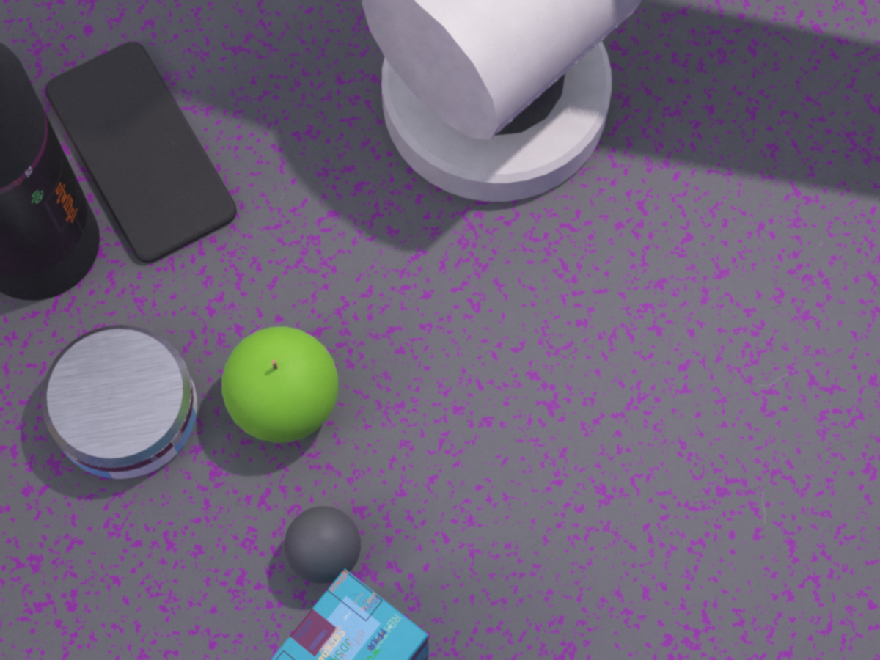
Estimate depth: the surface at (326, 559). (in mm) 880 mm
Depth reading at the can at pixel (119, 402)? (in mm) 914 mm
distance from camera to the phone at pixel (141, 152)? (in mm) 997 mm
Give me the depth of the ball at pixel (322, 544). (in mm) 879 mm
From the camera, how far is the surface at (327, 540)? (in mm) 880 mm
How far off is the surface at (160, 134) from whoever took this picture? (in mm) 1001 mm
